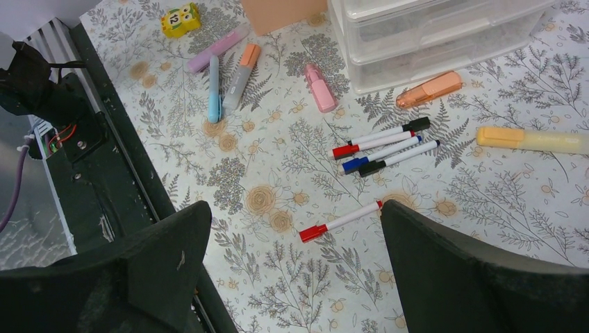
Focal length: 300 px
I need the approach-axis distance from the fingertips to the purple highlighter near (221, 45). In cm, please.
39.9

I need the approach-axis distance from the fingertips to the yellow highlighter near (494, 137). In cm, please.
16.9

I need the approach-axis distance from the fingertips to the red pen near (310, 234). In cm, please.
9.0

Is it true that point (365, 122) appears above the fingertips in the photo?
yes

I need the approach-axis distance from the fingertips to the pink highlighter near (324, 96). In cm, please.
26.7

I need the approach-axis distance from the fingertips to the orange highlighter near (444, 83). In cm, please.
25.3

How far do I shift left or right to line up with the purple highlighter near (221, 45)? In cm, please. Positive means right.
-12.6

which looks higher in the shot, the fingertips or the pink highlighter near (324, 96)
the pink highlighter near (324, 96)

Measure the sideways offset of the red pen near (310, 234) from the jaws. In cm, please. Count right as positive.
1.6

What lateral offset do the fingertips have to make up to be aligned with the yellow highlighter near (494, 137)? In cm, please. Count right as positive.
22.8

